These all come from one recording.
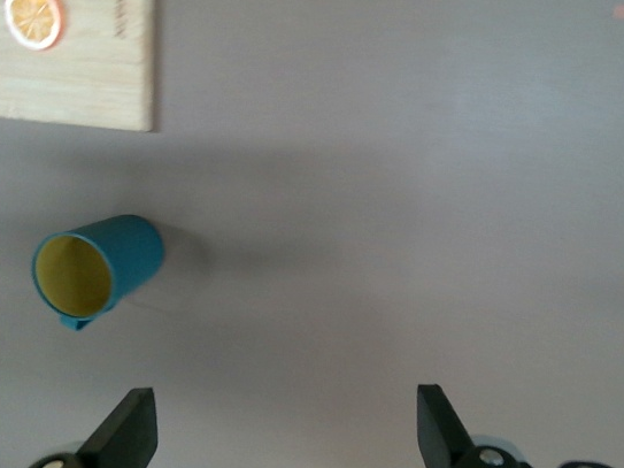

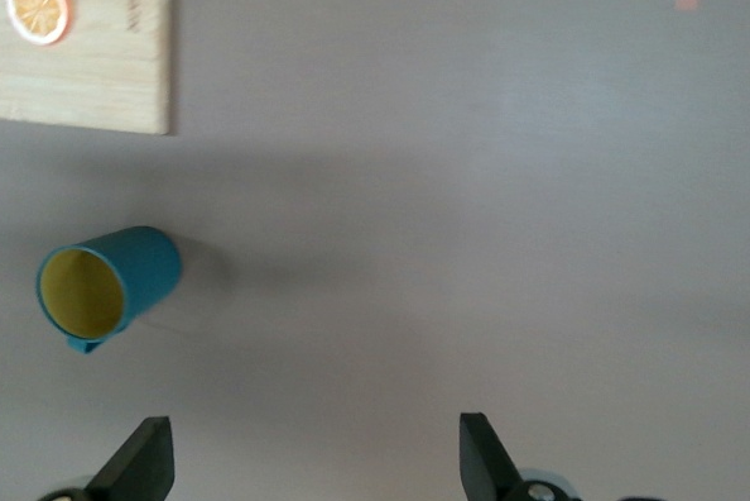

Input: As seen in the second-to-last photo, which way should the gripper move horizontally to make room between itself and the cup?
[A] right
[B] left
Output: [A] right
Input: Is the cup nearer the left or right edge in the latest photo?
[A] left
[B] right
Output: [A] left
